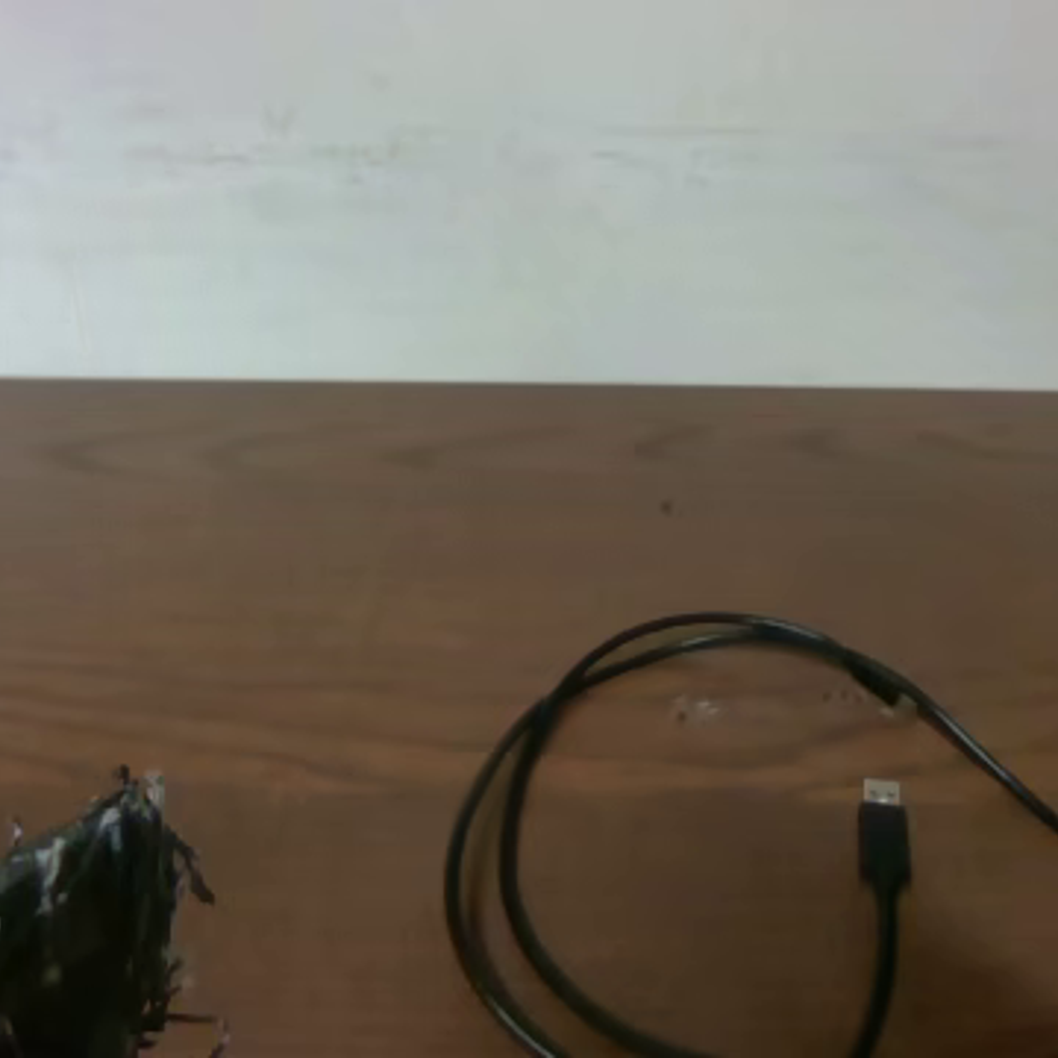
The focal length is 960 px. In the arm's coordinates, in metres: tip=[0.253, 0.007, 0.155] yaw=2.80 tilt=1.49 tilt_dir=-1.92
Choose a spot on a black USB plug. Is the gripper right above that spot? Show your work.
Black USB plug: at (880, 812)
Where the gripper would land: below the picture
Error right in the picture ≈ 0.080 m
Error up in the picture ≈ 0.159 m
Picture right, in the arm's axes = (cos(yaw), sin(yaw)) = (cos(2.80), sin(2.80)) = (-0.942, 0.335)
Picture up, in the arm's axes = (-sin(yaw), cos(yaw)) = (-0.335, -0.942)
Move = error right * picture right + error up * picture up = 0.080 * (-0.942, 0.335) + 0.159 * (-0.335, -0.942) = (-0.129, -0.123) m
Goal = tip + move = (0.253, 0.007) + (-0.129, -0.123) = (0.124, -0.116) m
Distance to move = sqrt((-0.129)^2 + (-0.123)^2) = 0.178 m
Lined up (within 0.02 m)? 0.178 >= 0.02, so no
